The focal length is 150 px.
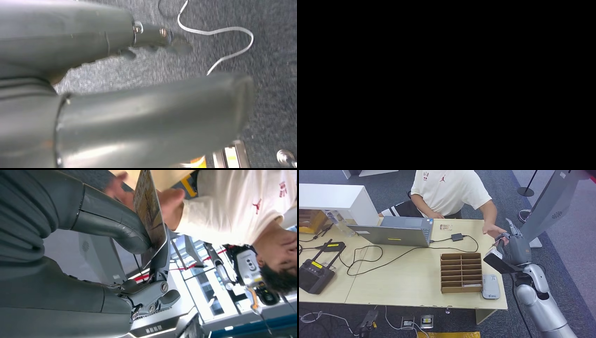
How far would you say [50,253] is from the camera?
2.057 metres

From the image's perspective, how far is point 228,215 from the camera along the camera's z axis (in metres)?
0.565

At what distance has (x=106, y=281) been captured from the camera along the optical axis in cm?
115.0

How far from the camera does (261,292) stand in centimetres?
156.1

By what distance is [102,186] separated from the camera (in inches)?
55.41

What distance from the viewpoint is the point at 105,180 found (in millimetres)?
1351

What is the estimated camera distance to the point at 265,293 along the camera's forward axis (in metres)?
1.543

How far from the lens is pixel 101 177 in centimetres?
130.6

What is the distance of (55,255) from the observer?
7.067ft
